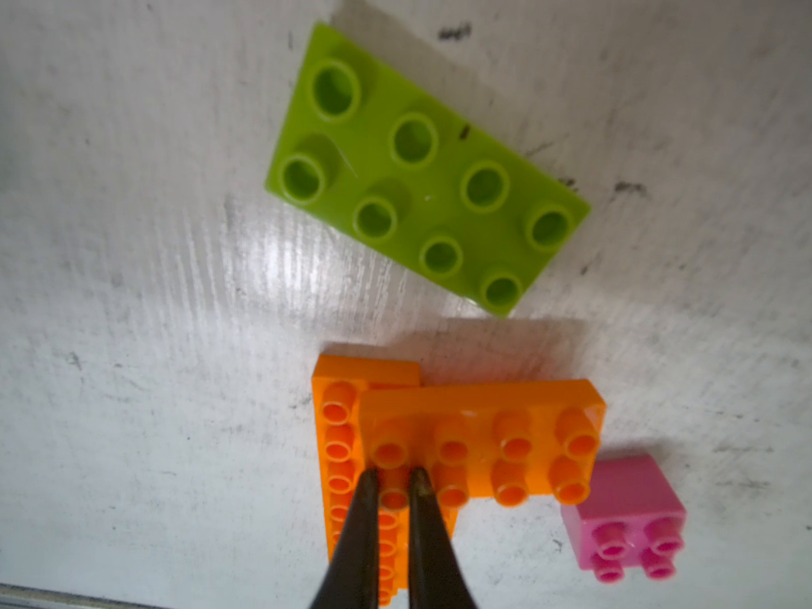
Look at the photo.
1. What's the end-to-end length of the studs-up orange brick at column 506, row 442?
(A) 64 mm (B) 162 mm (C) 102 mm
A
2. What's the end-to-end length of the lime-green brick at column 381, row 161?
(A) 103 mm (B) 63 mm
B
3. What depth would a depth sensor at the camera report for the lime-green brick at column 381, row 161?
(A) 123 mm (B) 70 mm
B
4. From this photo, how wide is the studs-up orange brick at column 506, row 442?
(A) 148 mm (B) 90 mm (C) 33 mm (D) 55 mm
C
